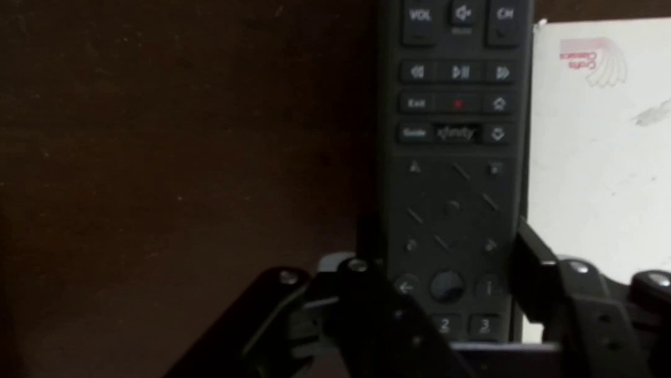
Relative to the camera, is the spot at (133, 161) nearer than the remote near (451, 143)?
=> No.
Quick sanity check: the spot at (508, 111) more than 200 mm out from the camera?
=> No.
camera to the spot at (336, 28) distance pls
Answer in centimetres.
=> 17.6 cm.
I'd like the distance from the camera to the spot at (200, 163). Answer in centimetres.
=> 19.0 cm.
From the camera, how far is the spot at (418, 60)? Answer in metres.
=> 0.134 m.
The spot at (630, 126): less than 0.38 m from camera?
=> Yes.
